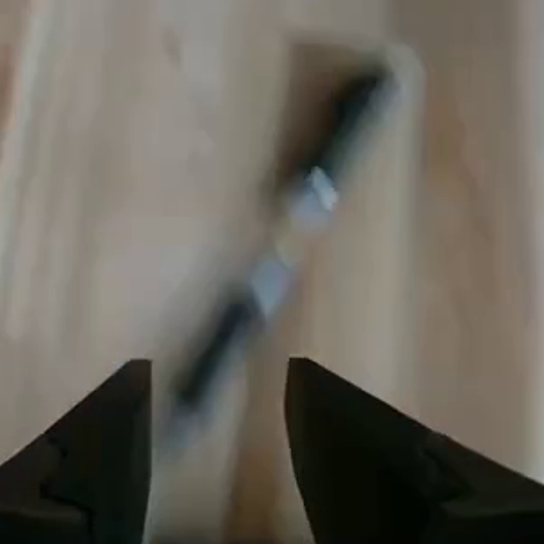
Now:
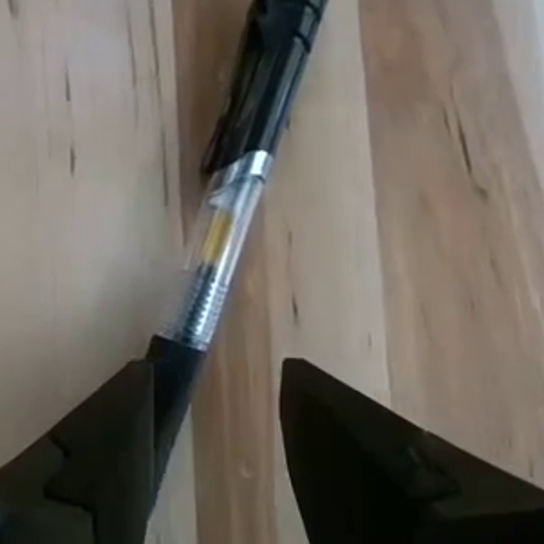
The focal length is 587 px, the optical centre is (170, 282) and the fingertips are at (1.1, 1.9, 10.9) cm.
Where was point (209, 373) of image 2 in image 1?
[268, 339]
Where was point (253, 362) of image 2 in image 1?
[302, 338]
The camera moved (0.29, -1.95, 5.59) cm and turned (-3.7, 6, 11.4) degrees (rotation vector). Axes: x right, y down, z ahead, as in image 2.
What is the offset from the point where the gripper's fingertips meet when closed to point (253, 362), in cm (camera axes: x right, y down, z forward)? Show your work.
Match in image 1: (302, 338)
Lens distortion: small
Corrected for the turn = (302, 338) rotated by (3.7, -6, -11.4) degrees = (243, 279)
Disparity in y = 279 - 362 = -83 px
Pixels from centre = 279 - 282 = -3 px
Depth = (focal length × move down - pixels from centre × move ahead) / disparity = (587 × (-1.95) - (-3) × 5.59) / (-83) = (-1144.65 - (-16.77)) / (-83) = -1127.88 / (-83) = 13.6 cm
Right of the camera = (x - centre x) × depth / focal length = (253 - 170) × 13.6 / 587 = 1.9 cm
Down from the camera = (y - centre y) × depth / focal length = (362 - 282) × 13.6 / 587 = 1.9 cm
Offset = (right, down, depth) - fingertips = (1.9, 1.9, 13.6) - (1.1, 1.9, 10.9) = (0.8, 0.0, 2.7) cm
Between the fingers? no
